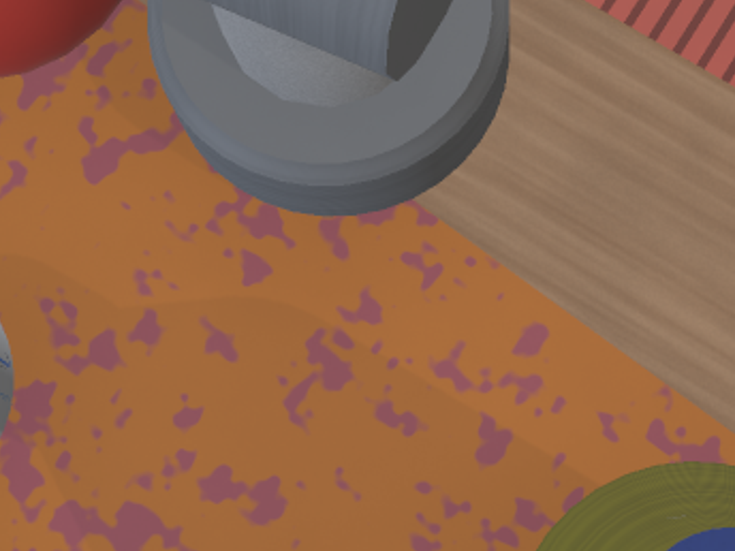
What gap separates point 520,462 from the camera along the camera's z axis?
46.9 centimetres

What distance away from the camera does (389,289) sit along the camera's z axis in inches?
18.92

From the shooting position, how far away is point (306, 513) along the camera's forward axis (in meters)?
0.470

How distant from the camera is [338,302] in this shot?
481 mm

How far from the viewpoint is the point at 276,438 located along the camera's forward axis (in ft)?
1.556

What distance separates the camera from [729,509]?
32.1 cm

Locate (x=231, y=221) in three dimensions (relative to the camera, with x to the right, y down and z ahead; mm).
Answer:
(-32, -13, 487)

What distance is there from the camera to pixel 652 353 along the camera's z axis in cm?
47.5

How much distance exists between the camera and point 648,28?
1197 millimetres

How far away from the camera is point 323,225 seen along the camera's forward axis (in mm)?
485
